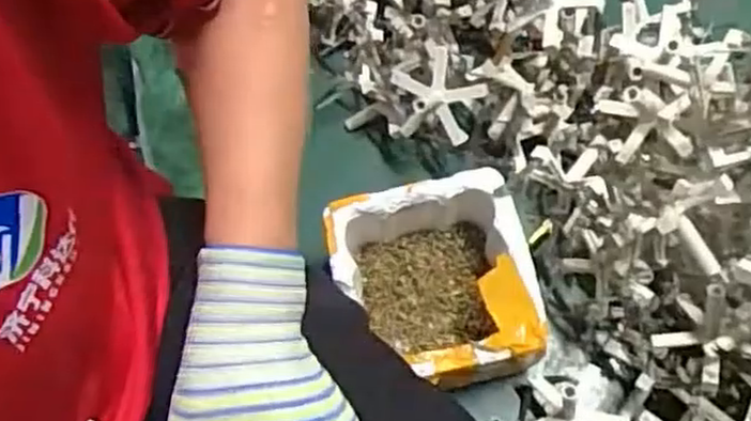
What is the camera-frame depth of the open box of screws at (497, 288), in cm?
81.4
